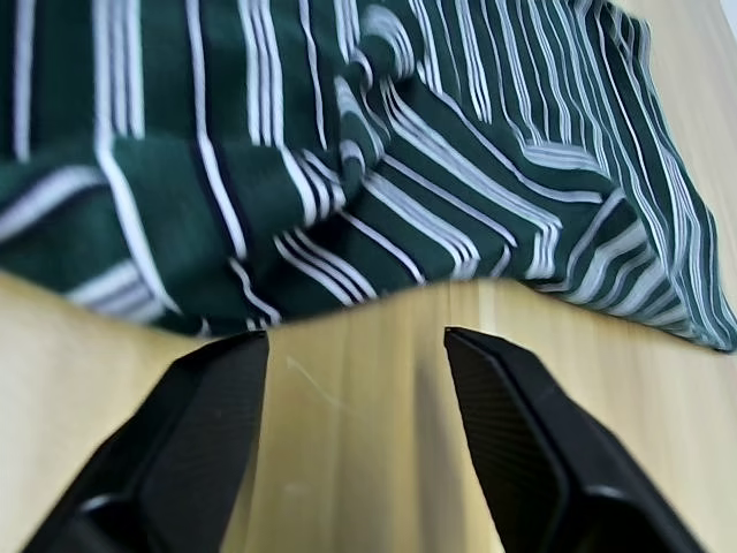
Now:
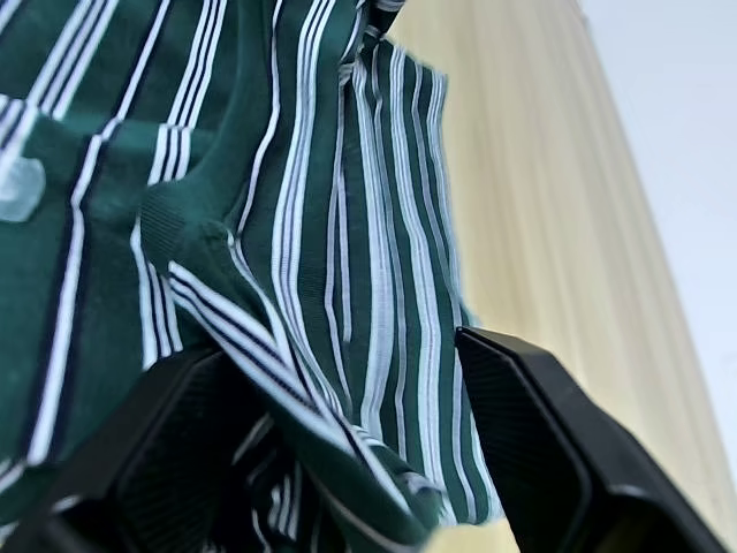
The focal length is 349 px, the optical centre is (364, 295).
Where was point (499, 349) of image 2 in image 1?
on the gripper
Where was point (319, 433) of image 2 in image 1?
moved
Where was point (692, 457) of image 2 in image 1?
out of view
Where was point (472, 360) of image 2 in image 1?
on the gripper
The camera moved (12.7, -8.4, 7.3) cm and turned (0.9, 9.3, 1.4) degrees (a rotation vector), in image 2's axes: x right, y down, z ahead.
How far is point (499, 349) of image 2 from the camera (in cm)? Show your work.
Match in image 1: it moves with the camera, so can't triangulate
Depth by eye: about 7.4 cm
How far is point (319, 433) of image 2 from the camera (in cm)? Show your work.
Match in image 1: it moved, so can't triangulate
Depth by eye: about 6.6 cm
